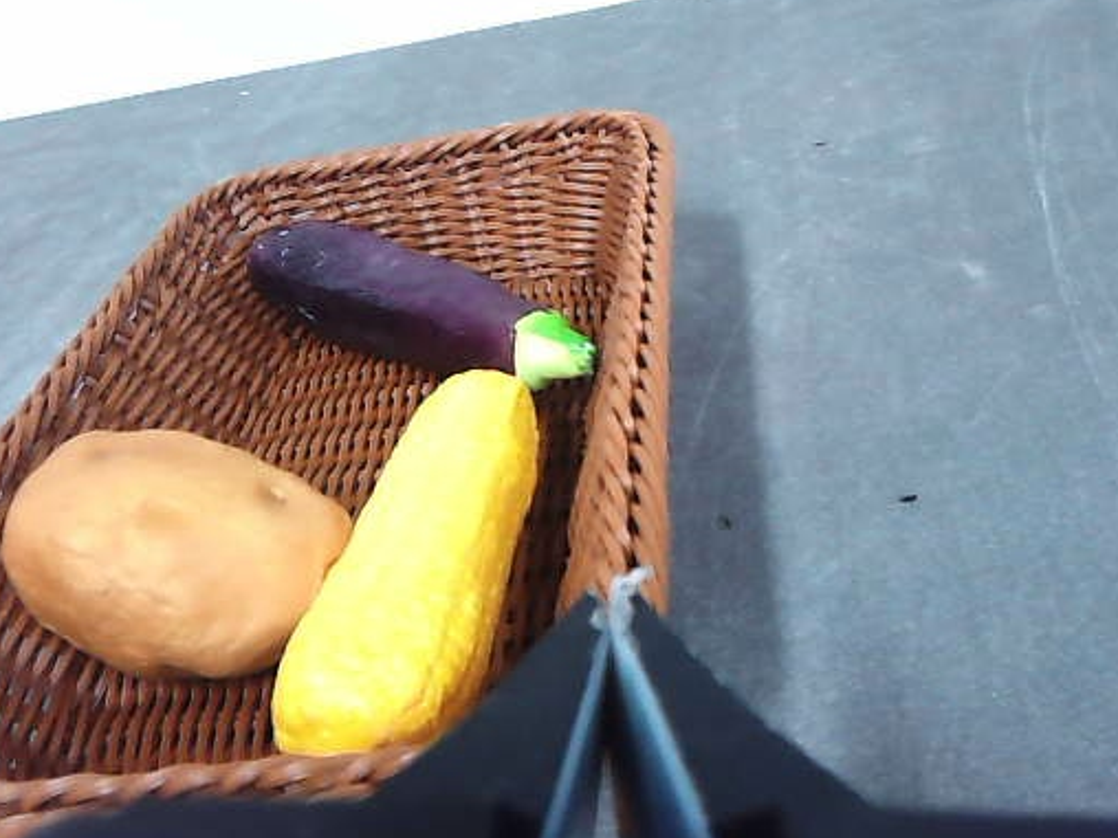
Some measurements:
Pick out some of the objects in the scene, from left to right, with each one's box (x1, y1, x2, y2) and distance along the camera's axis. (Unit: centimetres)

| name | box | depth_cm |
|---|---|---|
| brown potato | [0, 429, 350, 677] | 22.8 |
| purple eggplant | [246, 220, 596, 389] | 34.6 |
| yellow squash | [273, 370, 537, 754] | 20.9 |

